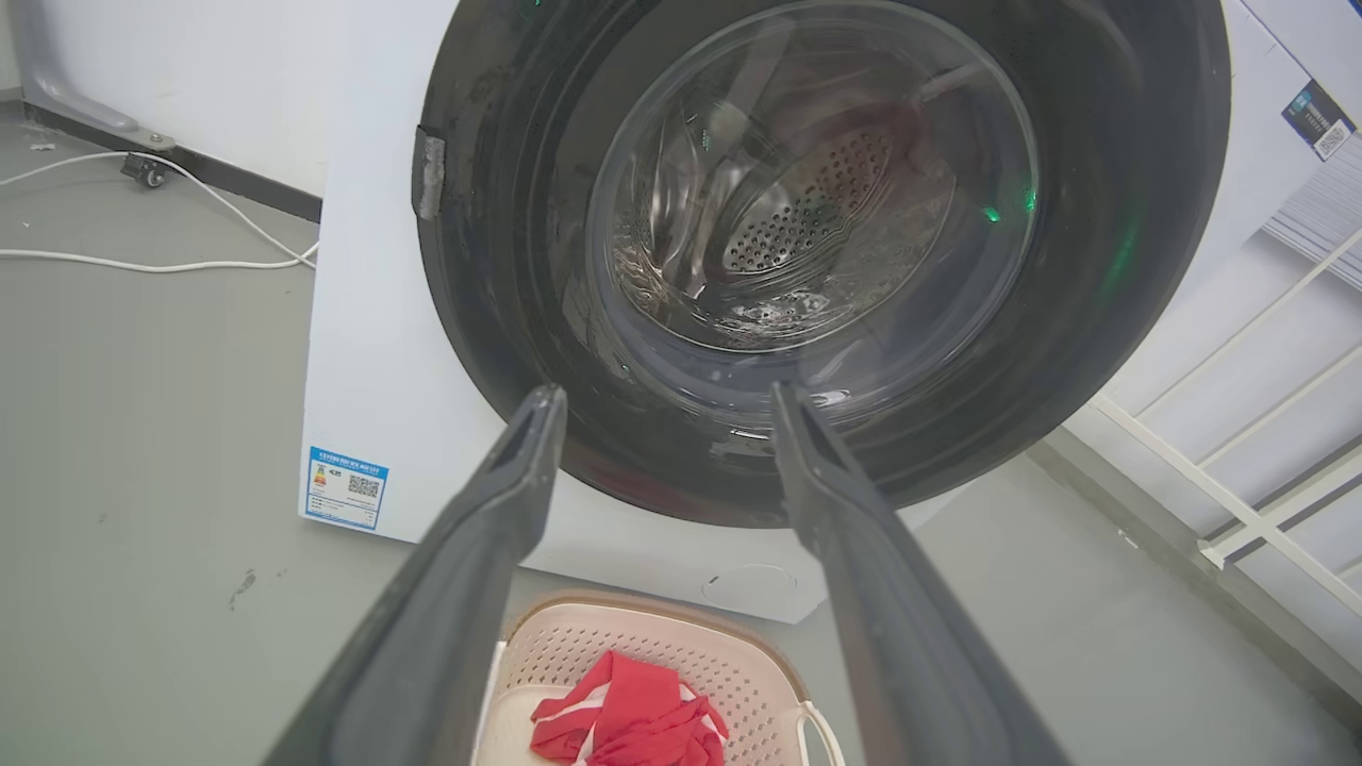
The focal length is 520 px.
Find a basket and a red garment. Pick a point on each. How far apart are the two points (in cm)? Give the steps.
Basket: pixel (579, 626), depth ≈ 48.8 cm
Red garment: pixel (631, 719), depth ≈ 47.5 cm
Gap across the image ≈ 9.6 cm
Depth gap = 48.8 - 47.5 = 1.3 cm
Total distance = sqrt(gap across the image^2 + depth gap^2) = sqrt(9.6^2 + 1.3^2) = 9.7 cm
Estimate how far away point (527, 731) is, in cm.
49.1
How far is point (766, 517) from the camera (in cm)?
48.2
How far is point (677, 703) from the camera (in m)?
0.508
